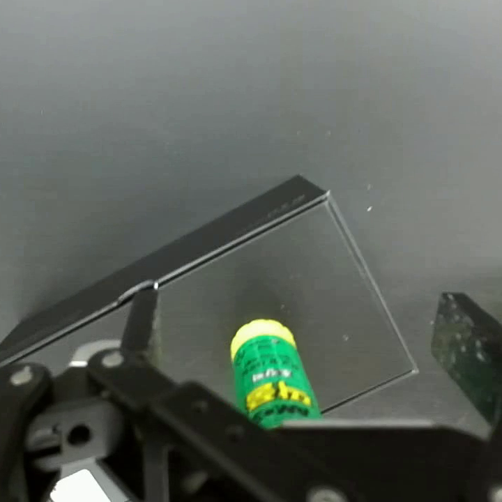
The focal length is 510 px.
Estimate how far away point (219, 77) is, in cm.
28.8
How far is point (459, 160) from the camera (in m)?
0.30
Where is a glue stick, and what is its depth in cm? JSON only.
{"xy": [272, 376], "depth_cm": 20.0}
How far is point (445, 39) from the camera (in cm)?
28.1
